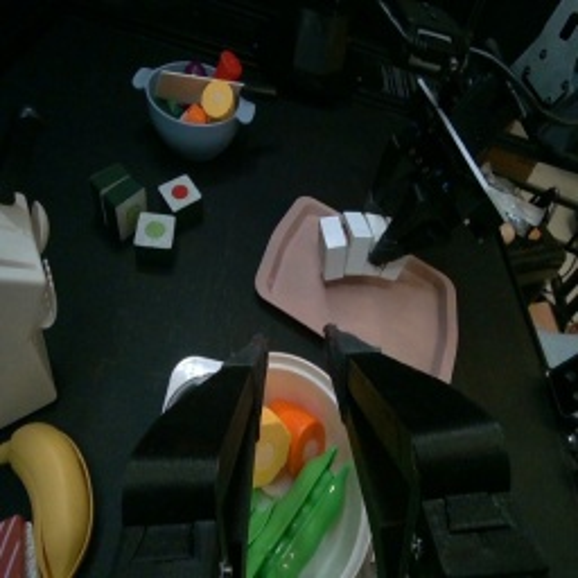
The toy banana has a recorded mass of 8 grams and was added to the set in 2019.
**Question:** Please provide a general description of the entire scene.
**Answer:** A dark table holds toy food, several containers and some small blocks, viewed from above with black gripper fingers in the foreground. A second dark mechanical arm reaches in from the upper right towards white blocks on a pinkish tray. A grey bowl of colourful pieces stands at the back, and a yellow banana lies at the lower left.

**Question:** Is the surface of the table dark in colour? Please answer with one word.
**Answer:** Yes

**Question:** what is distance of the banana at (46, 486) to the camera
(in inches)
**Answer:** Along the camera's viewing axis, the banana at (46, 486) is 9.9 inches out.

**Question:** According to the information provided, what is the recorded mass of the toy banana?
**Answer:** 8 grams

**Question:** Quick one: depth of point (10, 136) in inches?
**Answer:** The camera is separated from point (10, 136) by 8.0 inches.

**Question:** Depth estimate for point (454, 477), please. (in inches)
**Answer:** Seen from the camera, point (454, 477) lies at a depth of 2.2 inches.

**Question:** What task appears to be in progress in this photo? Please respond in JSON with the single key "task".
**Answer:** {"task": "handling toy food and containers on a dark table with robotic grippers"}

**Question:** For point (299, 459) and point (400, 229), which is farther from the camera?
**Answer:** Between point (299, 459) and point (400, 229), the greater distance from the camera belongs to point (400, 229).

